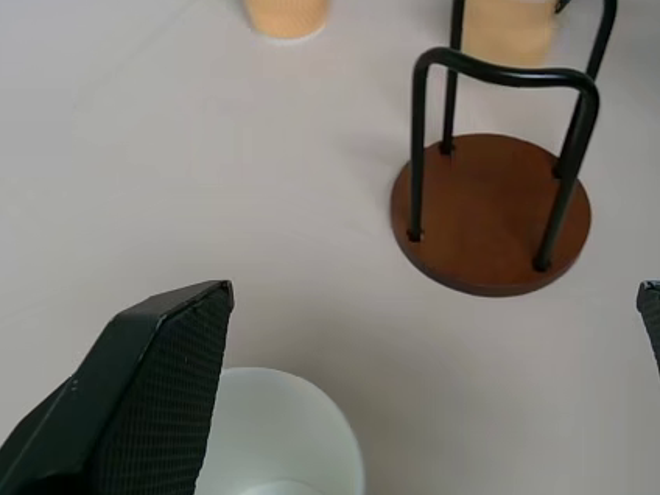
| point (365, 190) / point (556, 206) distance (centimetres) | 11.7 |
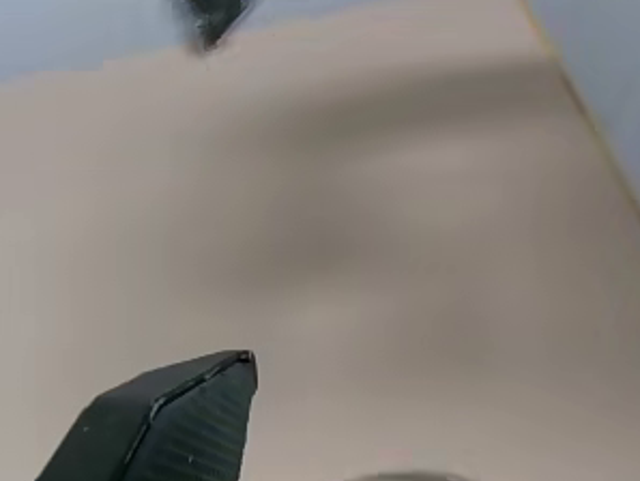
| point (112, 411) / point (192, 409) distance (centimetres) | 0.8 |
